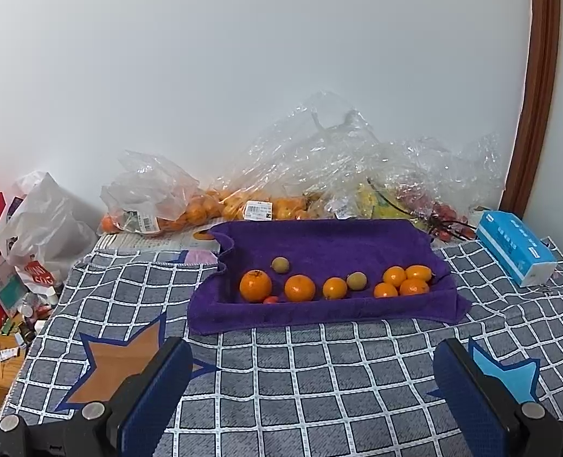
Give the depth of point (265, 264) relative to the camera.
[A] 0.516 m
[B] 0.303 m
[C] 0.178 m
A
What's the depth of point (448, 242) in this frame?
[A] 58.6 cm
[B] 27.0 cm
A
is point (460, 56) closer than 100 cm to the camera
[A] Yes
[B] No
A
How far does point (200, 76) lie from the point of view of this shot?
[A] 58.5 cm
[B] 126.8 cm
A
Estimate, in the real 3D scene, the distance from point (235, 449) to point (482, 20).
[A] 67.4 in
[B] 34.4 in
B
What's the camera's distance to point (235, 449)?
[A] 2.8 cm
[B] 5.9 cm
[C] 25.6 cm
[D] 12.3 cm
C
